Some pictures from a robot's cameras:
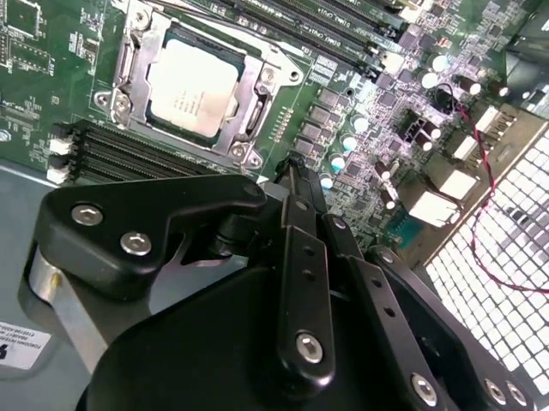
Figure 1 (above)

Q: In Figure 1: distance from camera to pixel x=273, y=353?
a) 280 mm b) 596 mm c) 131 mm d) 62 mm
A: d
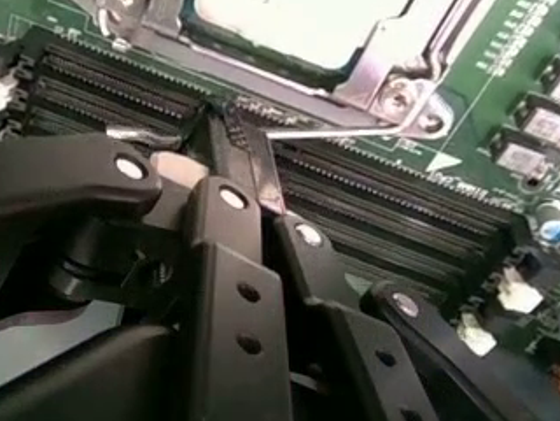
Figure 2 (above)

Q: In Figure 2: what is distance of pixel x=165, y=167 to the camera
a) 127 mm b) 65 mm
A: a
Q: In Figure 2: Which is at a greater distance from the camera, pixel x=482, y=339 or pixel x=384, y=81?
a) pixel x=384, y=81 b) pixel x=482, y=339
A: b
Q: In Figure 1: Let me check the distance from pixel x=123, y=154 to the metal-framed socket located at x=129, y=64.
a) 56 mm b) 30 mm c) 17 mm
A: a
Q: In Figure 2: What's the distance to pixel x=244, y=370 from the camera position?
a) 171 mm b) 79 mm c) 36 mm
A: b
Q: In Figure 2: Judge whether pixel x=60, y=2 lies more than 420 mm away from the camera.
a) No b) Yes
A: a
